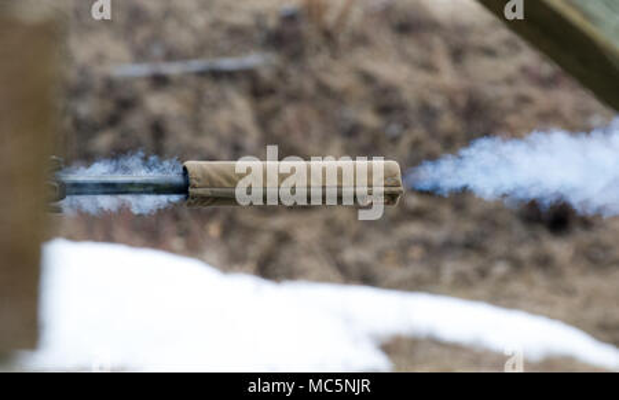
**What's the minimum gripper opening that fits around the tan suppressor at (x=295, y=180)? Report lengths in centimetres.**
4.7 cm

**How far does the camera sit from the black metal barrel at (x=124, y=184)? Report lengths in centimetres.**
119.6 cm

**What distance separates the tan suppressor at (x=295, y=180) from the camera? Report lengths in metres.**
1.170 m

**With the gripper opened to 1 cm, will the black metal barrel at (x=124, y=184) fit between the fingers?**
no

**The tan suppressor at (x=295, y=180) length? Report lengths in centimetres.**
24.0 cm

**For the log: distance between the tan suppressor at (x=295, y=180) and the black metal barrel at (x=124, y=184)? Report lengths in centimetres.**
20.1 cm

